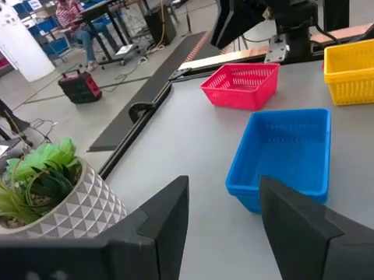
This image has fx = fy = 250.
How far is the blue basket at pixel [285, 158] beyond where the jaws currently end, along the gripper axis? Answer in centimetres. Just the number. 27.0
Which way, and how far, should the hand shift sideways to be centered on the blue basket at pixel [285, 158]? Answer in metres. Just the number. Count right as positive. 0.121
